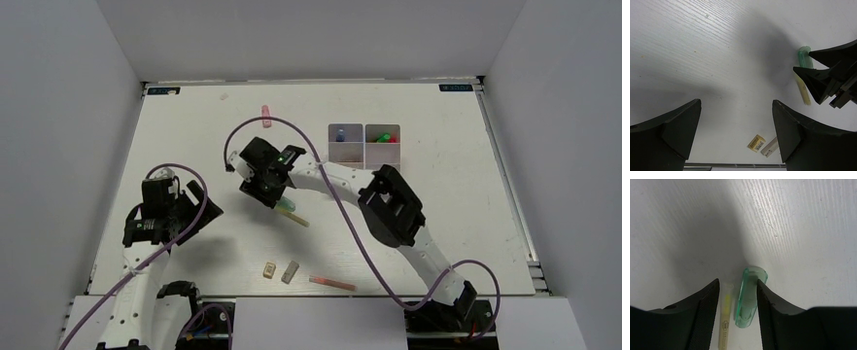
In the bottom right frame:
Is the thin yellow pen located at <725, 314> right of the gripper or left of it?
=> Left, that's it.
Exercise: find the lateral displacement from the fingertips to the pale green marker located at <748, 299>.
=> Should be 1.3 cm to the right.
